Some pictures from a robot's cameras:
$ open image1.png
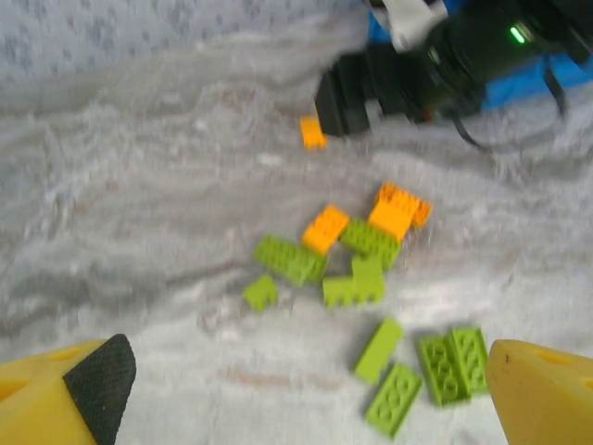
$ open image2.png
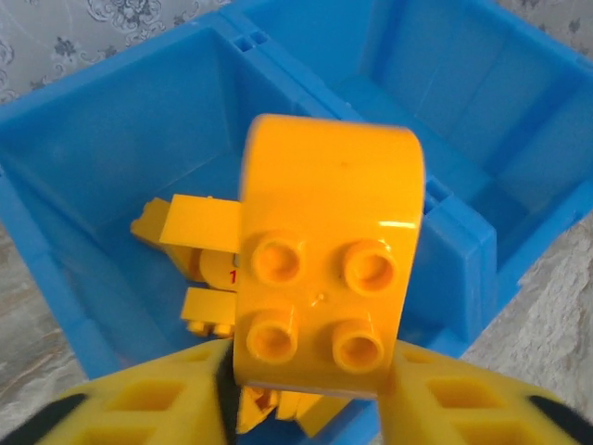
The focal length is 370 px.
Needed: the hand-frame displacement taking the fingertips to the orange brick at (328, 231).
It needs 0.004 metres right, 0.043 metres up and 0.012 metres back.
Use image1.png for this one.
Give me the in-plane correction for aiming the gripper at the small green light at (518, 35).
Roughly 0.116 metres right and 0.079 metres up.
